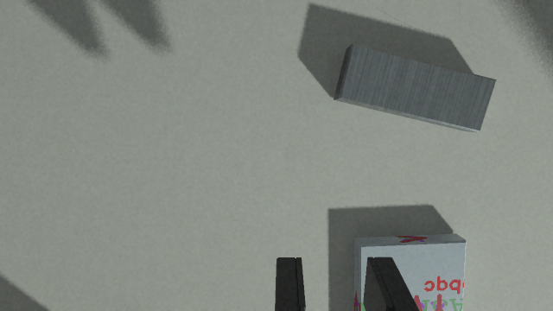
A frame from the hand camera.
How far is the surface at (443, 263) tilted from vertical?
~90°.
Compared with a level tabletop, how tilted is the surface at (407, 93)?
~0°.
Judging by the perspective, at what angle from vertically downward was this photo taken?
~8°.
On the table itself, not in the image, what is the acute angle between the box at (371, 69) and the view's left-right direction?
~13°.
